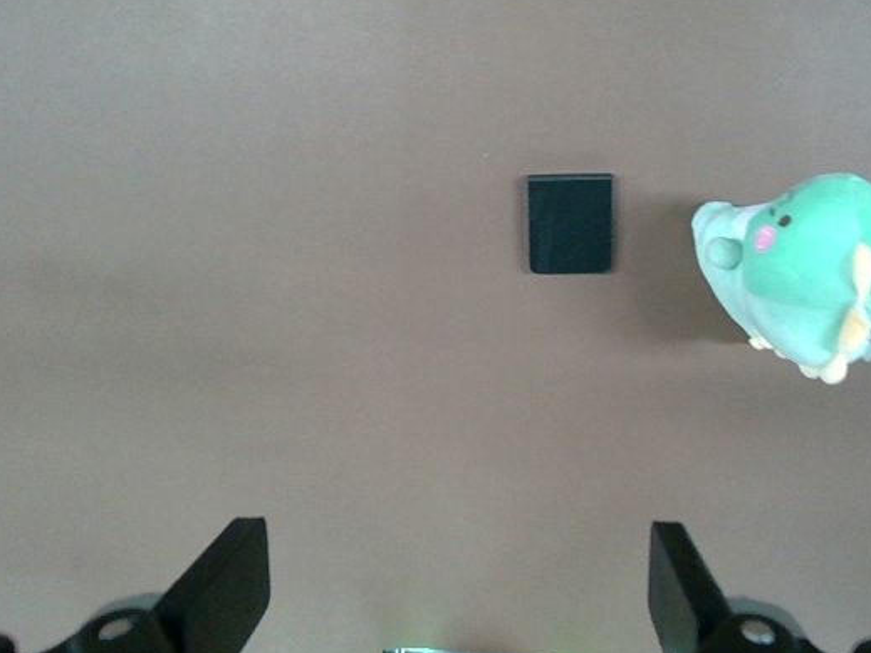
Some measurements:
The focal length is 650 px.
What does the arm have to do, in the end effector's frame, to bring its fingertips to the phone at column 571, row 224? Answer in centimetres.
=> right: 7.0 centimetres, up: 8.0 centimetres and forward: 41.0 centimetres
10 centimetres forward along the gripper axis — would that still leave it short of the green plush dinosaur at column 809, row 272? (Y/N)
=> Y
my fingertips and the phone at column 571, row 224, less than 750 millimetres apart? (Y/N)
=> Y
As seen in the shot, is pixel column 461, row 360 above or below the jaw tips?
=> above
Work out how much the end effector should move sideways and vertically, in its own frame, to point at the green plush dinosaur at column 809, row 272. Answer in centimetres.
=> right: 19.4 centimetres and up: 5.0 centimetres
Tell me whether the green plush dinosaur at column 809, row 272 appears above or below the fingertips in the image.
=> above
